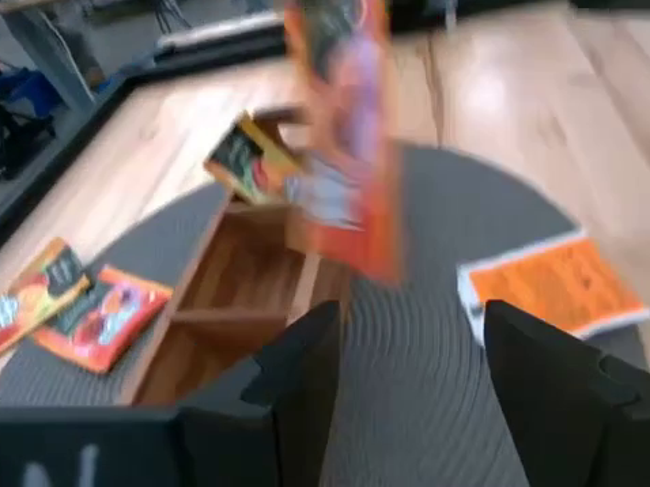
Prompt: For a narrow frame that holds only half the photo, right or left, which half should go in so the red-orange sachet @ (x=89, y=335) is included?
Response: left

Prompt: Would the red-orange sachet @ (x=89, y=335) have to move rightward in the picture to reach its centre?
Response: yes

